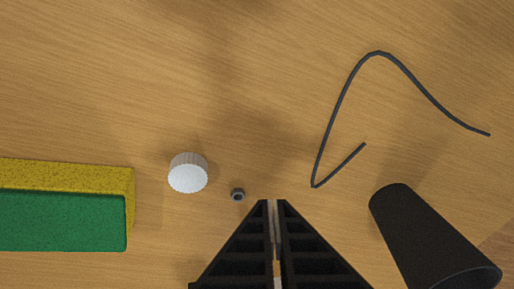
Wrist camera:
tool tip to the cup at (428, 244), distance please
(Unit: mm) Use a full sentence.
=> From the end effector fingertips to the cup at (428, 244) it is 179 millimeters.
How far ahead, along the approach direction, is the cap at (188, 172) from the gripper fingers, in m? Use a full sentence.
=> The along-axis distance from the fingertips to the cap at (188, 172) works out to 0.085 meters.
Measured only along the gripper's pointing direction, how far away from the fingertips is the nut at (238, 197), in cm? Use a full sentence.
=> Along the gripper's pointing direction, the nut at (238, 197) lies ahead of the fingertips by 10.9 centimeters.
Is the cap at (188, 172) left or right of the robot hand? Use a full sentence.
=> In this image, the cap at (188, 172) sits on the gripper's left.
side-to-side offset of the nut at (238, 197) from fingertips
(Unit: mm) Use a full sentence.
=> To be in line with the nut at (238, 197), the fingertips should slide 24 millimeters left.
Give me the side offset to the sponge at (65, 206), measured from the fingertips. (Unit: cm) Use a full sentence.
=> The left-right offset of the sponge at (65, 206) with respect to the end effector is 14.9 centimeters left.
